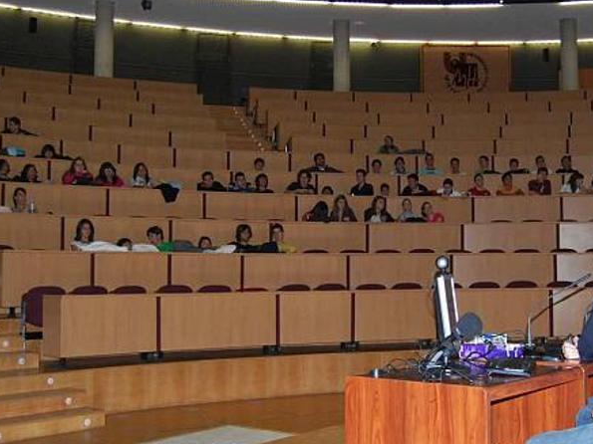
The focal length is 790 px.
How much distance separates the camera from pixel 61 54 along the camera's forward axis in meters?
15.0

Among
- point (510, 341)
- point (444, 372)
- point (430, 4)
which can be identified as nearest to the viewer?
point (444, 372)

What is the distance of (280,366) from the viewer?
20.9 feet

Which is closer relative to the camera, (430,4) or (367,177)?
(367,177)

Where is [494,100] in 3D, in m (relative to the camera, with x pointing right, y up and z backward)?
(3.25, 2.00, -12.81)

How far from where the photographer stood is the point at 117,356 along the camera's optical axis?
628cm

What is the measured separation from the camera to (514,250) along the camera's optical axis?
8015 millimetres

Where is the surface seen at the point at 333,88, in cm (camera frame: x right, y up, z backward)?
(70, 254, -1495)

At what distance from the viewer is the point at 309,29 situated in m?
15.2

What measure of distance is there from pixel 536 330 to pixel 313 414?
2.36 metres

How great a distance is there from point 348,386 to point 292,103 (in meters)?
10.1

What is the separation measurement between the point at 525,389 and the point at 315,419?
3.13m

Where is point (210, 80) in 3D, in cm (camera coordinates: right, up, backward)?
(-171, 283, -1587)

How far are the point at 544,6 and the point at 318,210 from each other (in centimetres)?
754

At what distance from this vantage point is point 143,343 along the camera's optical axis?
593 centimetres

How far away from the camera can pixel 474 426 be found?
227 cm

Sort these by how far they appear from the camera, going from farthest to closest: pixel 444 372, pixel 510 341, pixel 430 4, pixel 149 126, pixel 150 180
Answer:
pixel 430 4 > pixel 149 126 > pixel 150 180 > pixel 510 341 > pixel 444 372

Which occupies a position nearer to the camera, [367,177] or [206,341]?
[206,341]

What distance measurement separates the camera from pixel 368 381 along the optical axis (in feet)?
8.35

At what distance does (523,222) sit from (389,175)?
2.03m

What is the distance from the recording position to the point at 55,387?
5.39 m

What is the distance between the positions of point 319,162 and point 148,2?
497cm
